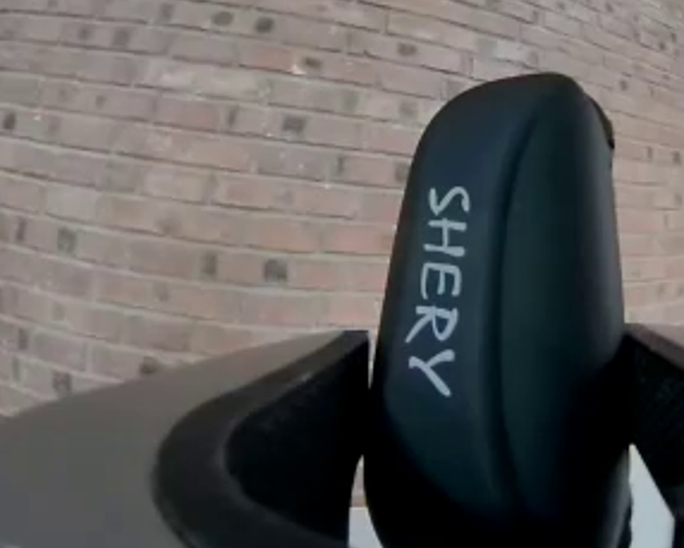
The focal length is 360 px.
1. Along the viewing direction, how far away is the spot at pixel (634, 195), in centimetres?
About 63.2 centimetres.
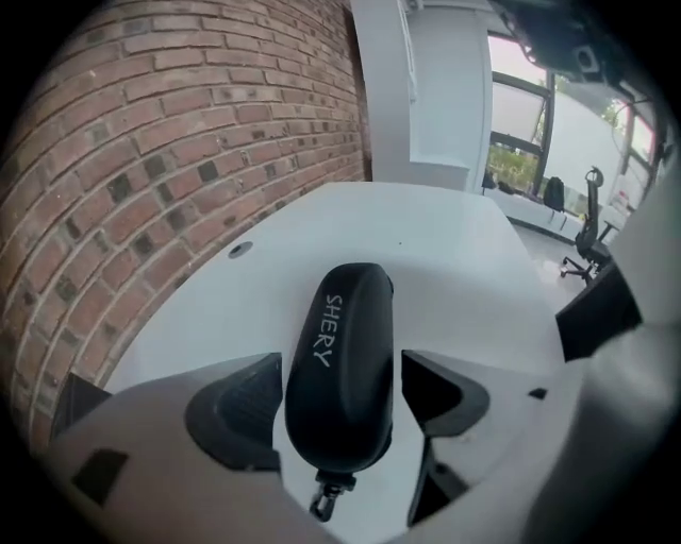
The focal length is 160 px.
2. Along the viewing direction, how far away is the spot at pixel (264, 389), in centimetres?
About 7.7 centimetres.
